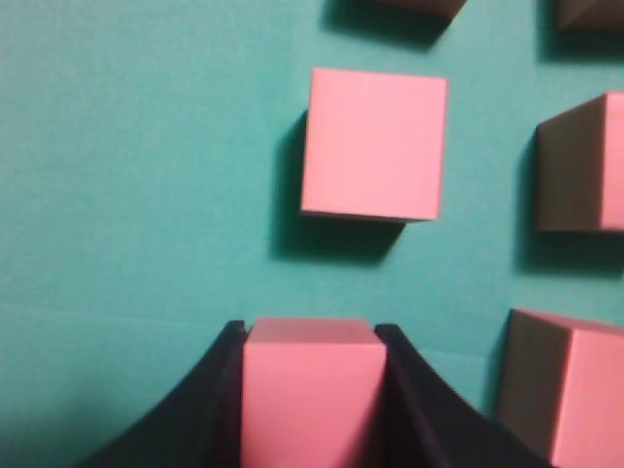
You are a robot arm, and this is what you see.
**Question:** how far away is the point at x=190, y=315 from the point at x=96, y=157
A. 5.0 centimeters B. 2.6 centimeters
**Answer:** A

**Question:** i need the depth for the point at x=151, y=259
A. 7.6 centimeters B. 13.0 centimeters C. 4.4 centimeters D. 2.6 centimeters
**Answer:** B

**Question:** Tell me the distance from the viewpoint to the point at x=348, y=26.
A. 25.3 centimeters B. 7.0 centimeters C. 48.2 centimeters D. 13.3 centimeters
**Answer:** D

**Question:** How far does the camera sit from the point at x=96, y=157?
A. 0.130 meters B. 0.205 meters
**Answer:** A

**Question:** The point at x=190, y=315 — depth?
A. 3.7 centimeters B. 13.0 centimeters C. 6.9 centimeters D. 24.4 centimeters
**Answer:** B

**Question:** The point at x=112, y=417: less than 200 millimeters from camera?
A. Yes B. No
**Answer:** A

